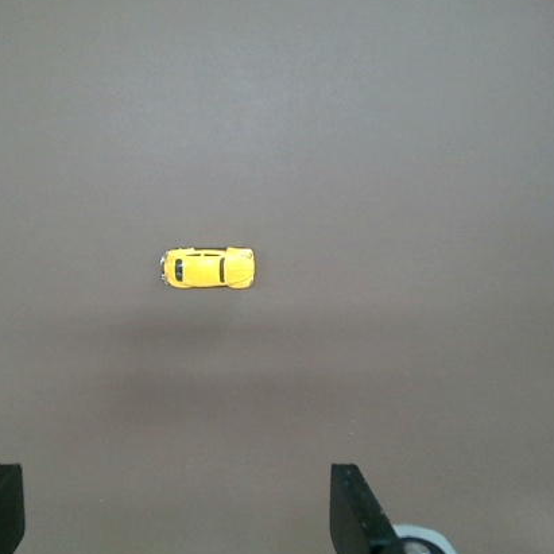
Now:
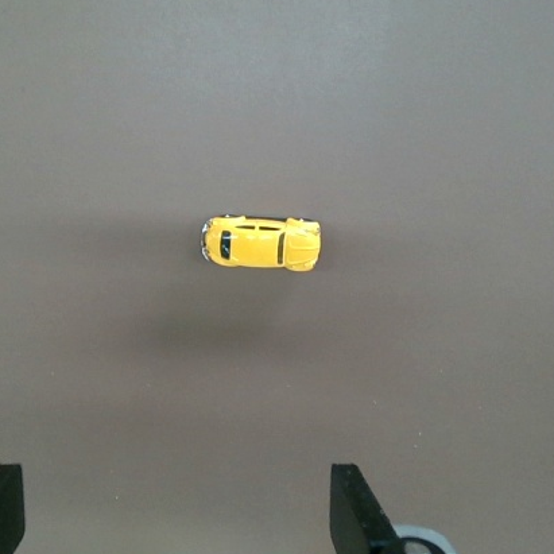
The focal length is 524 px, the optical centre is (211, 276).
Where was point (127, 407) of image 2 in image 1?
[107, 416]
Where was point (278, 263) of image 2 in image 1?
[221, 282]
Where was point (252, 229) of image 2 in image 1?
[199, 256]
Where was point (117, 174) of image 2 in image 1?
[92, 221]
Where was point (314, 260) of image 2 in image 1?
[251, 278]
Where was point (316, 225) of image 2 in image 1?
[249, 251]
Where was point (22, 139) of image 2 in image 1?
[16, 198]
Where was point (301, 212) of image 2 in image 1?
[237, 242]
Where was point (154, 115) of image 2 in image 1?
[119, 174]
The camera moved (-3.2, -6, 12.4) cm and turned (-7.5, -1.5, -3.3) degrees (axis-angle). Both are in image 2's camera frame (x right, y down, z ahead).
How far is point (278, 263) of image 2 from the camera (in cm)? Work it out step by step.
In image 1: (221, 282)
Lens distortion: small
Corrected for the turn = (221, 282) rotated by (7.5, 1.5, 3.3) degrees = (236, 214)
Shift in y = 214 - 263 = -49 px
Pixels from centre = 214 - 276 = -62 px
Depth = (focal length * move down - pixels from centre * move ahead) / shift = (524 * (-6) - (-62) * 12.4) / (-49) = (-3144 - (-768.8)) / (-49) = -2375.2 / (-49) = 48.5 cm
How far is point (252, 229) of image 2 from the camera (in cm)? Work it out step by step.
In image 1: (199, 256)
Lens distortion: small
Corrected for the turn = (199, 256) rotated by (7.5, 1.5, 3.3) degrees = (216, 186)
Shift in y = 186 - 229 = -43 px
Pixels from centre = 186 - 276 = -90 px
Depth = (focal length * move down - pixels from centre * move ahead) / shift = (524 * (-6) - (-90) * 12.4) / (-43) = (-3144 - (-1116)) / (-43) = -2028 / (-43) = 47.2 cm
